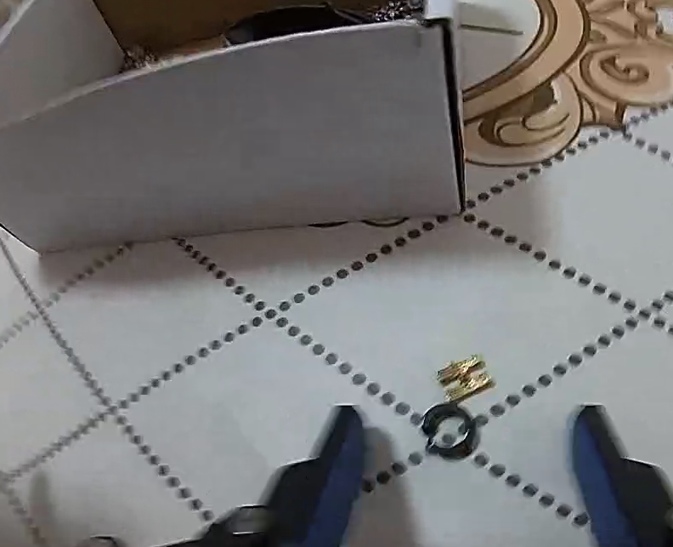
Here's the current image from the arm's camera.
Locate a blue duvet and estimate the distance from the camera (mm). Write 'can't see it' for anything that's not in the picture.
can't see it
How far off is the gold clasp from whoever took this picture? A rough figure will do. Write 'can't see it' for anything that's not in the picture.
About 128mm.
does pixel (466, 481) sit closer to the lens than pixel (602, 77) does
Yes.
